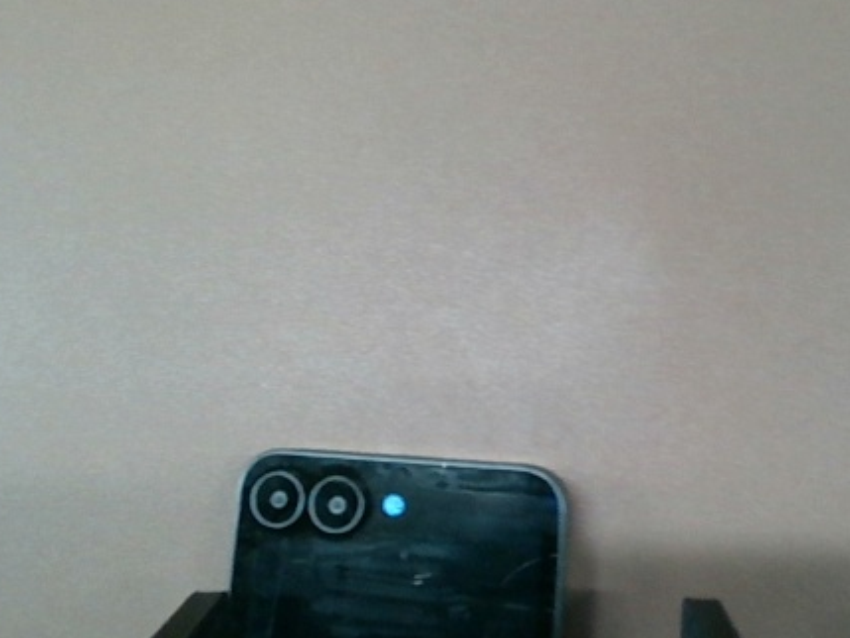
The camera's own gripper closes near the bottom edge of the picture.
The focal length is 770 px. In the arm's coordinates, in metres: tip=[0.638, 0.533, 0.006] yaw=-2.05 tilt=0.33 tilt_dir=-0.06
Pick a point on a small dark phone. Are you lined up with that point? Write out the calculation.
Small dark phone: pixel (397, 581)
Going straight down, the gripper lands at: (463, 617)
Offset right in the image: about -0.013 m
Offset up in the image: about 0.008 m
Image right, in the arm's axes = (cos(yaw), sin(yaw)) = (cos(-2.05), sin(-2.05)) = (-0.461, -0.887)
Image up, in the arm's axes = (-sin(yaw), cos(yaw)) = (0.887, -0.461)
Move = offset right * image right + offset up * image up = -0.013 * (-0.461, -0.887) + 0.008 * (0.887, -0.461) = (0.013, 0.008) m
Goal = tip + move = (0.638, 0.533) + (0.013, 0.008) = (0.651, 0.541) m
Distance to move = sqrt(0.013^2 + 0.008^2) = 0.015 m
Lined up (within 0.02 m)? 0.015 < 0.02, so yes
